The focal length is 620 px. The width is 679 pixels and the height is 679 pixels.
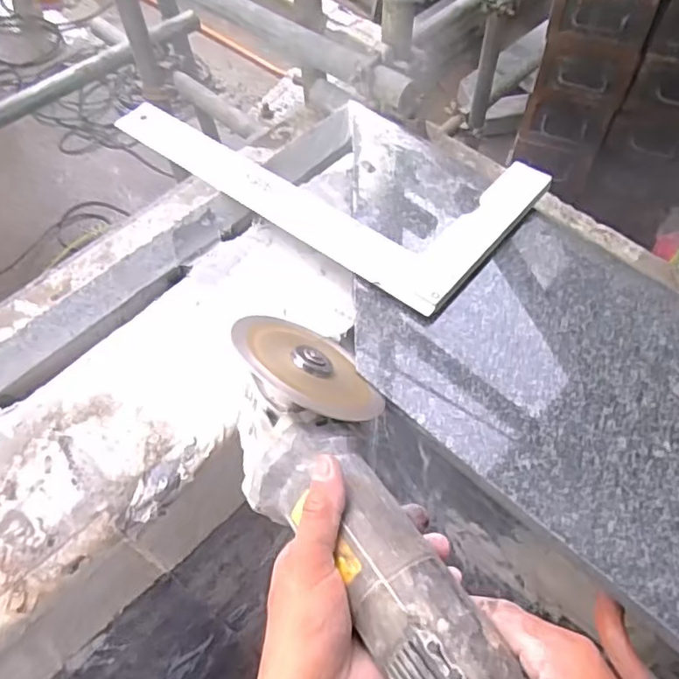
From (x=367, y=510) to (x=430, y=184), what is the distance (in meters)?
0.292

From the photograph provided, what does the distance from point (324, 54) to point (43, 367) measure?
0.814 metres

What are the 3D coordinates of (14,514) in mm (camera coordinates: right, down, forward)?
(-211, 114, 399)

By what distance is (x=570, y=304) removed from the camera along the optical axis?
44.4 cm

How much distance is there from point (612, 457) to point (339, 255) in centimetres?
23.9

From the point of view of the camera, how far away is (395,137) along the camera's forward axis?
0.539 meters

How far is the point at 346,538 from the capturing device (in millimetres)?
322

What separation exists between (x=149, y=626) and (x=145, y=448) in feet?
0.702

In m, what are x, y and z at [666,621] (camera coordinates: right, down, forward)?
(0.176, 0.152, 0.332)

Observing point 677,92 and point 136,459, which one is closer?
point 136,459

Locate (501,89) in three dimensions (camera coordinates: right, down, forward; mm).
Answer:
(598, -920, 2269)

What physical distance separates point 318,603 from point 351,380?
0.147 metres

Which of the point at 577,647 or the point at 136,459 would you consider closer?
the point at 577,647

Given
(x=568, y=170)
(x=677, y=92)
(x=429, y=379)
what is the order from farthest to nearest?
(x=568, y=170), (x=677, y=92), (x=429, y=379)

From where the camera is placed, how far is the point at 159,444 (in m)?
0.422

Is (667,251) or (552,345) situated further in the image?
(667,251)

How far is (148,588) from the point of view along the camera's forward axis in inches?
19.21

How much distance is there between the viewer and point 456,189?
0.507 m

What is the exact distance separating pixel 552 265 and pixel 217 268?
26.2 cm

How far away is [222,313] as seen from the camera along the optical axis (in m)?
0.479

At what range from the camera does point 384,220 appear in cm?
49.4

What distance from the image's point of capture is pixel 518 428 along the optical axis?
0.393m

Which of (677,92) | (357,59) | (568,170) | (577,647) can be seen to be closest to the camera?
(577,647)
